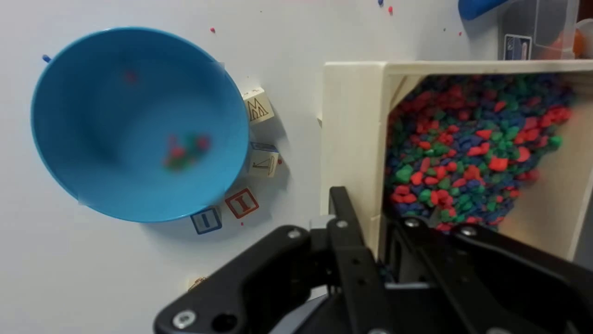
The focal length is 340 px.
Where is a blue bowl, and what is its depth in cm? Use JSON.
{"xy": [97, 111], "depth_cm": 33.6}
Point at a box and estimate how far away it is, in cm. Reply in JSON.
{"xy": [353, 111], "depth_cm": 15.2}
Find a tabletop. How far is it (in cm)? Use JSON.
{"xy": [70, 278], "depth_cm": 40.2}
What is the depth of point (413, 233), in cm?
12.0
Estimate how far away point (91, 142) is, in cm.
33.5
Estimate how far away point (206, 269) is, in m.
0.44
